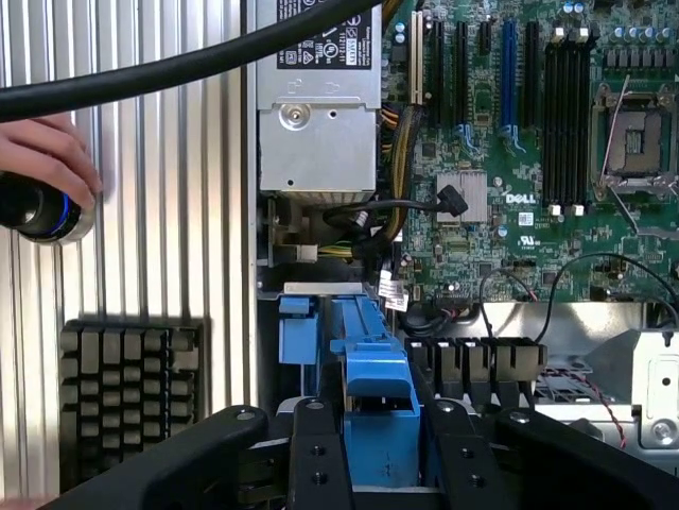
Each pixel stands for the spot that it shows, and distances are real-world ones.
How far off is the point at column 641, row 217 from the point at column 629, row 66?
About 13.4 cm
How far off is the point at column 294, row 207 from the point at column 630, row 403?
About 28.2 cm
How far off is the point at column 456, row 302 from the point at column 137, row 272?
About 30.2 cm
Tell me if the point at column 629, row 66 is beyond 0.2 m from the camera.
Yes
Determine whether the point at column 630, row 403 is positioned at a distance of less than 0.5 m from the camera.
Yes
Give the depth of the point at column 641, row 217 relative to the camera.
About 37.7 cm
